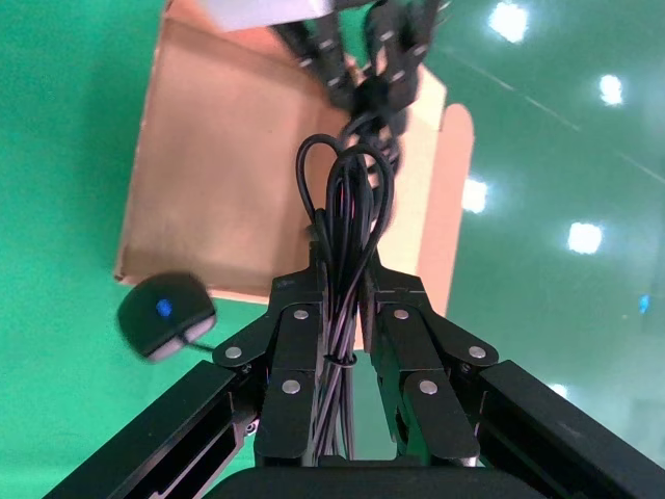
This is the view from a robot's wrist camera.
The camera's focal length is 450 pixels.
Is the spot at pixel <55, 321> farther from the camera than the box near <216, 177>, or is it the other way around? Don't guess: give "not visible" if it isn't shown.

the box near <216, 177>

Of the spot at pixel <646, 309> and the spot at pixel <21, 168>, which has the smaller depth?

the spot at pixel <21, 168>

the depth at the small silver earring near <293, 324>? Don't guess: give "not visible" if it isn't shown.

not visible

Would you say the spot at pixel <135, 96> is behind the spot at pixel <494, 85>, depth-wise, from the camera's view?

no

